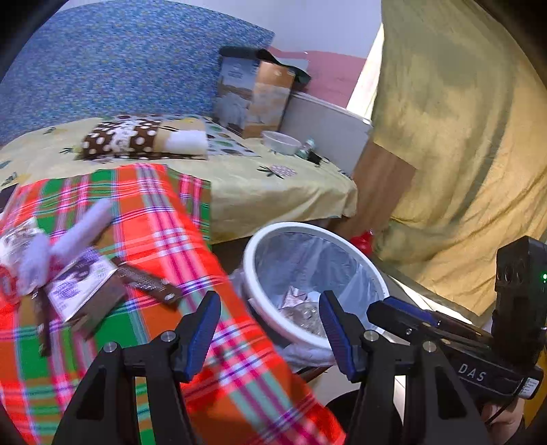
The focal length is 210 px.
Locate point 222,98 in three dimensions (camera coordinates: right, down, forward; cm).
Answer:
(-31.6, -91.8, 111.0)

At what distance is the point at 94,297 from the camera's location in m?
0.124

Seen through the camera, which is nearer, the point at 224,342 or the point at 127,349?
the point at 127,349

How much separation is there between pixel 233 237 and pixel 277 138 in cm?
80.0

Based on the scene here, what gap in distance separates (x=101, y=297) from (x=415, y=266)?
4.097 ft

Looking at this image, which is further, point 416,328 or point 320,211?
point 320,211

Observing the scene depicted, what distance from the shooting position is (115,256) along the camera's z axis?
0.194m

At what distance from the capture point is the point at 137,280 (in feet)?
0.595

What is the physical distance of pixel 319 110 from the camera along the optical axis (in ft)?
3.512

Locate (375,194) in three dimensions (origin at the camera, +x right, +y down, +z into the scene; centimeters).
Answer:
(53.3, -23.3, 97.3)

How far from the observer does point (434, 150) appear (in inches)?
28.79

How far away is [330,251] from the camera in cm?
40.1

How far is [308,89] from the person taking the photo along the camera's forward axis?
1127 mm

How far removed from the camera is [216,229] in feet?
2.050

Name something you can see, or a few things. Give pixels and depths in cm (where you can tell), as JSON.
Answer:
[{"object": "yellow pineapple sheet", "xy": [274, 185], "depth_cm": 70.2}, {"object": "crumpled white tissue", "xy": [79, 233]}, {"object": "plaid cloth", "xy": [164, 219], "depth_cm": 26.1}]

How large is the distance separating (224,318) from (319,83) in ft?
4.701

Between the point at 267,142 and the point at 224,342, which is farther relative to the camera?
the point at 267,142

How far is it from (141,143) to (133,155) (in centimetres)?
5.1
